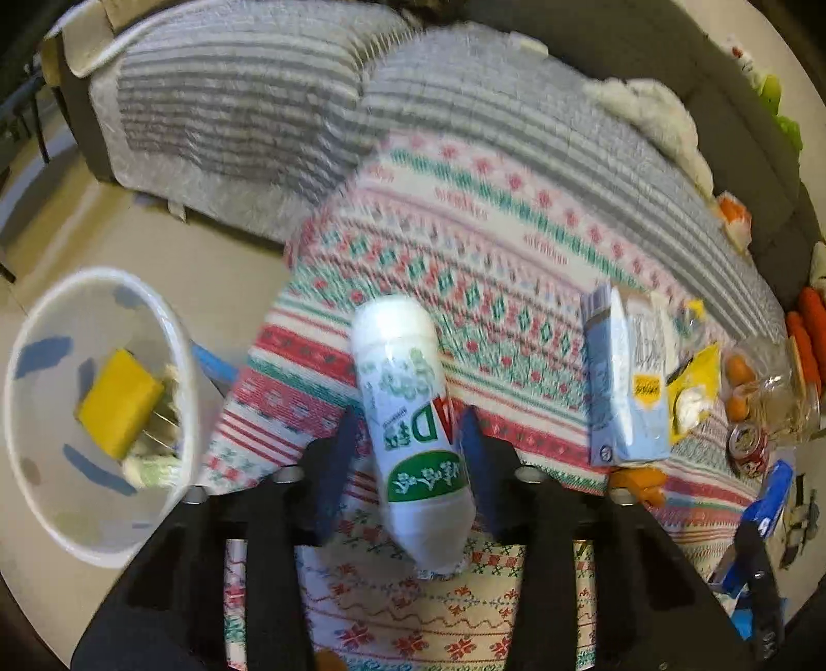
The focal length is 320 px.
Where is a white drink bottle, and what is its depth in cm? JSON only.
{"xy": [408, 403], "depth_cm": 11.3}
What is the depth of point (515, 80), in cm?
23.9
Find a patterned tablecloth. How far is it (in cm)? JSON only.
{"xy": [517, 269], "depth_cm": 19.9}
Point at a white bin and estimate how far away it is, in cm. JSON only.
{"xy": [176, 331], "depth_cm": 13.9}
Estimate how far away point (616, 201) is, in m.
0.25
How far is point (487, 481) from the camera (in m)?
0.08
